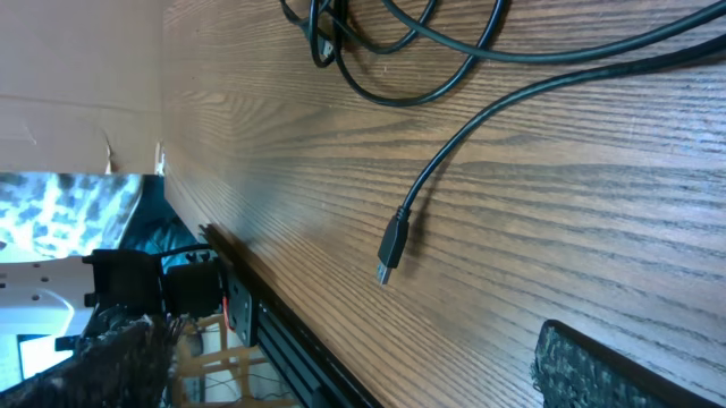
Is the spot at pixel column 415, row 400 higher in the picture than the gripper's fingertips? No.
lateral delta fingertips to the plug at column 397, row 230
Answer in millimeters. I'd say 22 millimeters to the right.
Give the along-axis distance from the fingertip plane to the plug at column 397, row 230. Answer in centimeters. 12.0 centimeters.
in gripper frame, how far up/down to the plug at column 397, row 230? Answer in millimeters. Go 35 millimeters down.
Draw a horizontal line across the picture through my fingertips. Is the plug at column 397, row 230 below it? No.
